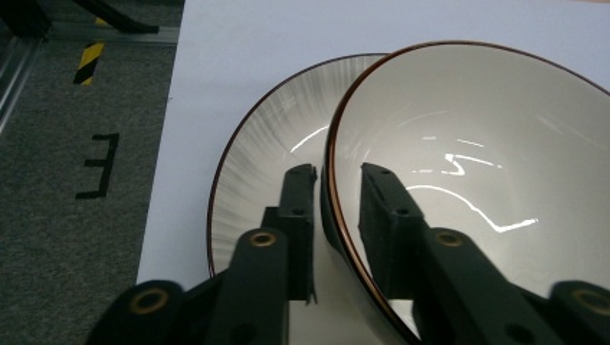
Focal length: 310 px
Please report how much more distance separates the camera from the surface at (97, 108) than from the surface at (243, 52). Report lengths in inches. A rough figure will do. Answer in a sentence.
From the viewpoint, the surface at (97, 108) is farther than the surface at (243, 52) by approximately 30 inches.
